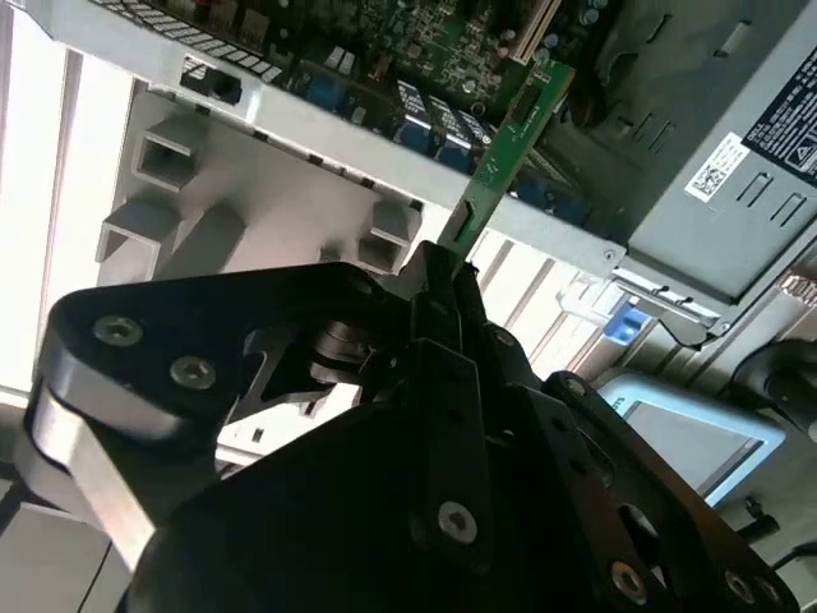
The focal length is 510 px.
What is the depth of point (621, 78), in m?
0.27
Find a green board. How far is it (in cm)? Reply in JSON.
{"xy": [545, 86], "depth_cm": 14.4}
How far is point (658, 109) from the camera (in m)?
0.23
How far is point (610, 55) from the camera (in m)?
0.29
